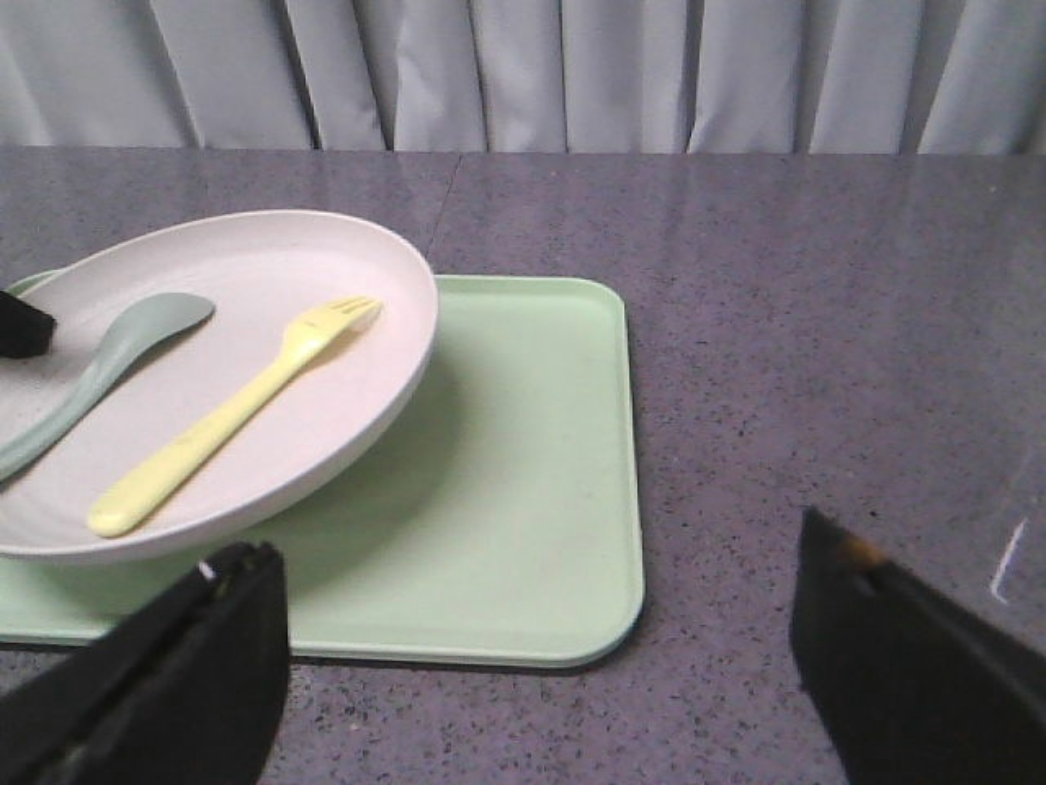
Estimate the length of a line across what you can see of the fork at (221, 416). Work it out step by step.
True size ≈ 17.3 cm
Edges: (91, 528), (362, 296)
Size in pixels = √((362 − 91)² + (528 − 296)²) = 357 px
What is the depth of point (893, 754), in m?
0.089
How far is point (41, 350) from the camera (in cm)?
40.5
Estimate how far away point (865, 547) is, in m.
0.104
